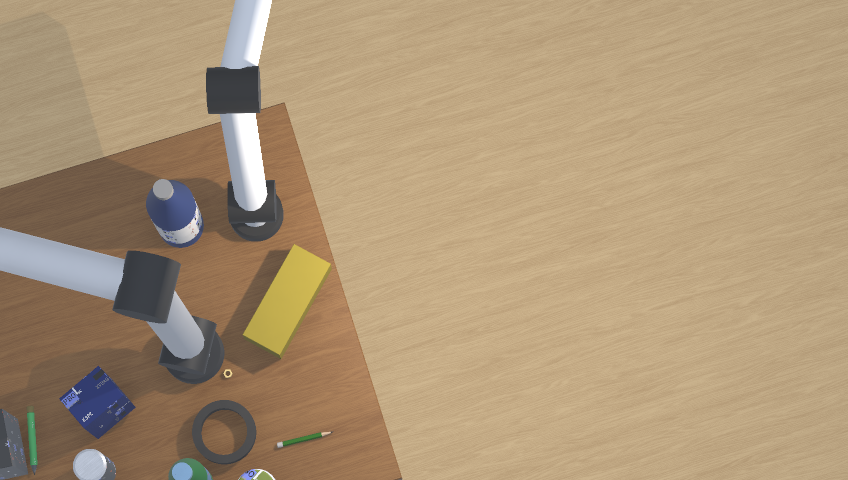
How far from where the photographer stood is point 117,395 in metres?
3.667

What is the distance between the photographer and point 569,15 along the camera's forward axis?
466.5cm

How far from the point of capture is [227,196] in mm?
3751

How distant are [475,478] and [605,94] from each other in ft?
2.631

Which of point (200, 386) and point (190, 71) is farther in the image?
point (190, 71)

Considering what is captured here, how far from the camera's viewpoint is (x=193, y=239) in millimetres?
3858

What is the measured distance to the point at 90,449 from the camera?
3693 mm

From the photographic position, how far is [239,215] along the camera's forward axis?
375.8 cm

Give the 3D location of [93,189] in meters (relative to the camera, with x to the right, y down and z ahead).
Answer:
(-0.550, -0.084, 3.903)

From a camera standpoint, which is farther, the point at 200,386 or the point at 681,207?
the point at 681,207

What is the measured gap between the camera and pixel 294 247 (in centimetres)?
383.4

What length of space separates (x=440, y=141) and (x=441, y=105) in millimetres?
73

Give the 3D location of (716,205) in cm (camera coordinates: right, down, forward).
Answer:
(57.4, -6.8, 459.8)

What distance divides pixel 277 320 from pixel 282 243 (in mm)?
147

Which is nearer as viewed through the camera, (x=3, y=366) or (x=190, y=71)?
(x=3, y=366)

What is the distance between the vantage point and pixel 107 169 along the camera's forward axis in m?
3.909

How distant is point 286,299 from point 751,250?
1.156 metres
